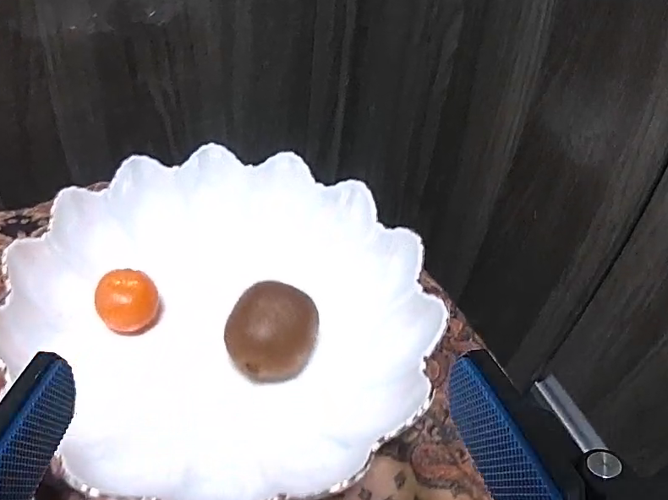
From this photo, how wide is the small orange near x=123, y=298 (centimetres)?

4.4

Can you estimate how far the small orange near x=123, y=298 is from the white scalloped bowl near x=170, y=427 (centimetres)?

9.1

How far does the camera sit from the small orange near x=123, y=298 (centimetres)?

33.8

